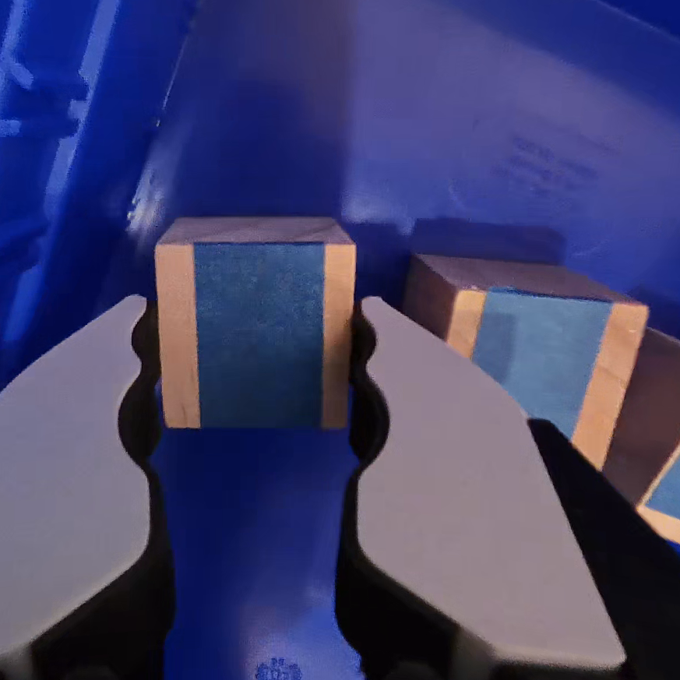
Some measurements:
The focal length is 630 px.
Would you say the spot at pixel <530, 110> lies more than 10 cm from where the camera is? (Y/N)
Y
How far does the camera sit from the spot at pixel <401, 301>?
roughly 16.6 cm
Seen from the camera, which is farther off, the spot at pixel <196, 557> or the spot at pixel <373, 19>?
the spot at pixel <196, 557>
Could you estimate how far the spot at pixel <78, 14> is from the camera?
roughly 8.5 cm
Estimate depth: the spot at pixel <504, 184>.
roughly 15.9 cm
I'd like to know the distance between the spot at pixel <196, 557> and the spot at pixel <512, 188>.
roughly 13.5 cm
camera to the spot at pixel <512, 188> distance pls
roughly 16.0 cm
